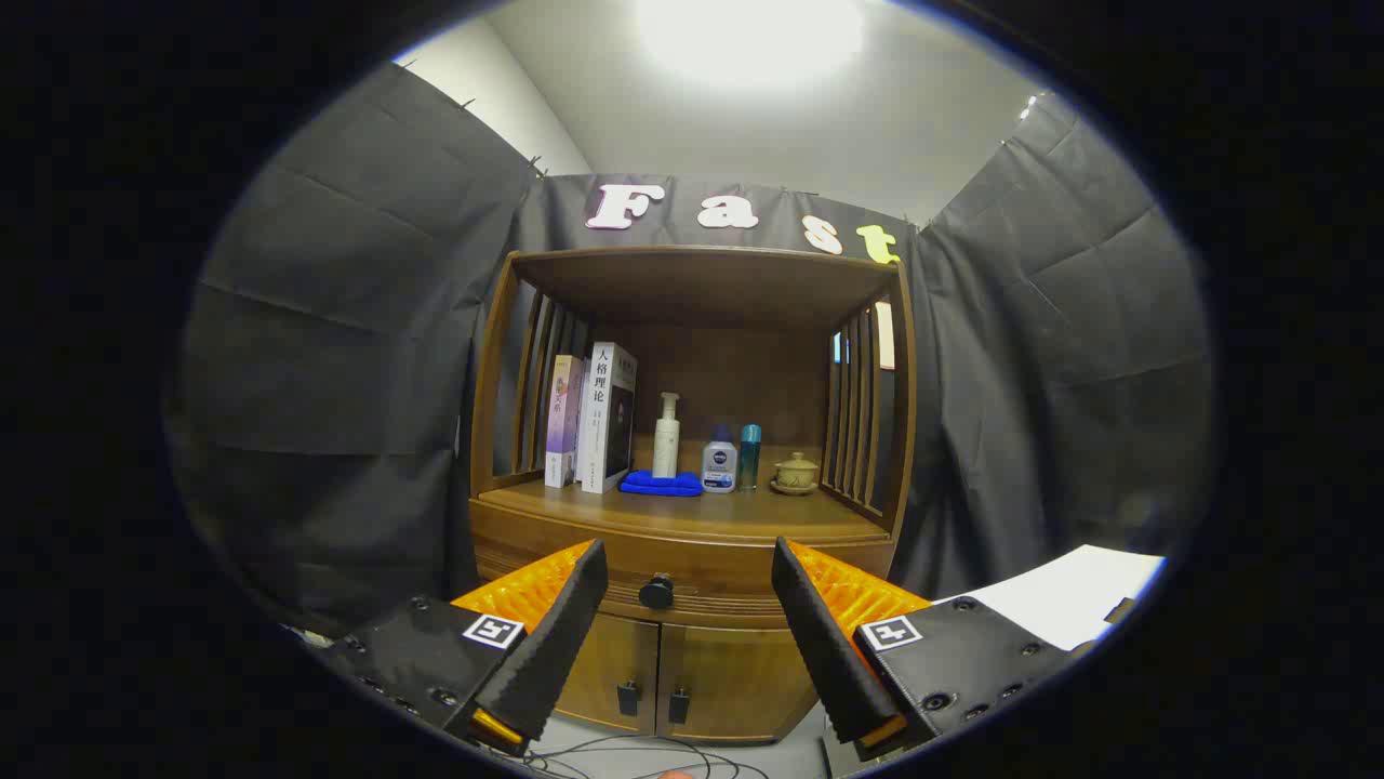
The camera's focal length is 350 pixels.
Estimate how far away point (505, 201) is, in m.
1.07
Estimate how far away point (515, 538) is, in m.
0.36
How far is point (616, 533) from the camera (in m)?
0.36
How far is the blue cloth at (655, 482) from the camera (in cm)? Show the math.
True size ≈ 12.6 cm
Opposite edges: (624, 481), (701, 485)
Apparent size = √((701 - 624)² + (485 - 481)²) = 77 px
Depth = focal length × true size / apparent size = 350 × 12.6 / 77 = 57.3 cm
